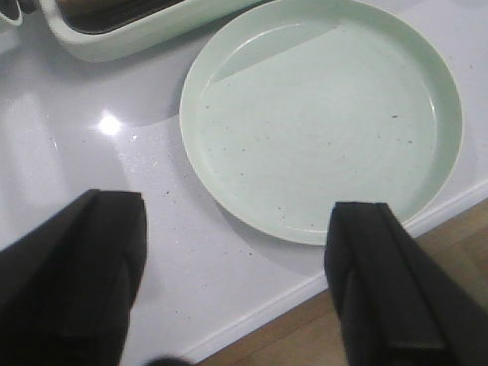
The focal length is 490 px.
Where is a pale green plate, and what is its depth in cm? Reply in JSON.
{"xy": [321, 117], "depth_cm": 34.0}
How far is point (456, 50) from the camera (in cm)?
36.2
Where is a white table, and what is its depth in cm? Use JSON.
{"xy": [39, 162], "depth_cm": 34.9}
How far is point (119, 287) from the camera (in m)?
0.088
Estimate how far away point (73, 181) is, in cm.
34.0
